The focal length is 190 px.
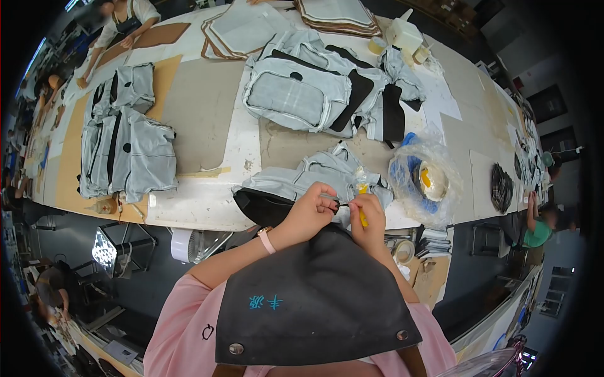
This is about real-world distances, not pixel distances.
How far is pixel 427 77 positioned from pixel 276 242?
3.610 ft

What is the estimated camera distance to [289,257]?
0.259 meters

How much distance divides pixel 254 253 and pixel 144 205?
0.565 m

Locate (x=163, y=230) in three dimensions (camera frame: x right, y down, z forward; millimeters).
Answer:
(-1076, 302, 1268)

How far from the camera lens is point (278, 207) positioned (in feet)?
1.472

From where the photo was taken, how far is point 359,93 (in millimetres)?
551

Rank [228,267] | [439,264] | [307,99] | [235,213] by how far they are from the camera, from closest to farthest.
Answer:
[228,267], [307,99], [235,213], [439,264]

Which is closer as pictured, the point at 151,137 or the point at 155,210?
the point at 151,137

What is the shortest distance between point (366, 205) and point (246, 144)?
456 mm

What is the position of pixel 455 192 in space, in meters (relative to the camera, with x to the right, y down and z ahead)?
(0.560, -0.002, 0.514)

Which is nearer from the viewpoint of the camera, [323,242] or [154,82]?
[323,242]

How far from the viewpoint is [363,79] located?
0.545 meters

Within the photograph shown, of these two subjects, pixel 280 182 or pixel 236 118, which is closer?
pixel 280 182

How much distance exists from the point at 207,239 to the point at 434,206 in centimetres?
102.2

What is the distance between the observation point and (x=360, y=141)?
0.654 meters

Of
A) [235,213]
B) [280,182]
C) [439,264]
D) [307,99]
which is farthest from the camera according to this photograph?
[439,264]

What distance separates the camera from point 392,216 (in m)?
0.638

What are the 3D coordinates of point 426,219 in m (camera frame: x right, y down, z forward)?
(0.507, 0.101, 0.629)

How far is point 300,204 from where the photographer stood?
0.317 m

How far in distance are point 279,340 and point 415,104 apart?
942 mm

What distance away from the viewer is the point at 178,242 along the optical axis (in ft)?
2.041

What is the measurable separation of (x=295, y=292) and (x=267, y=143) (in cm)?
51.2

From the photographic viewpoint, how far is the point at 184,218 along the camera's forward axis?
57.4 cm
